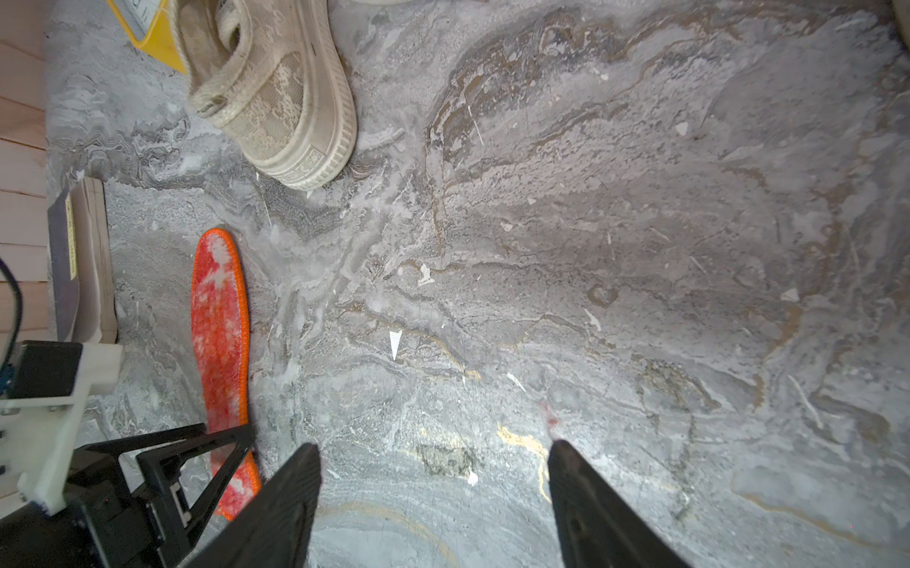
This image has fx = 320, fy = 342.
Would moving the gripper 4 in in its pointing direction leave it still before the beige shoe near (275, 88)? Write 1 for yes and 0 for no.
1
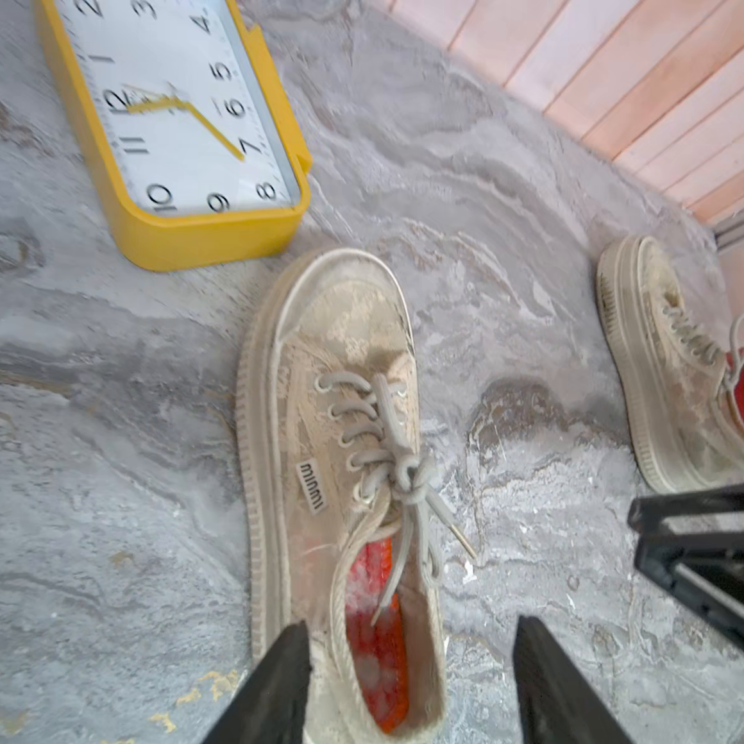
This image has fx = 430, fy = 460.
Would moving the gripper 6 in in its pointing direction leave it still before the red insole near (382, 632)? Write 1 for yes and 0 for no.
0
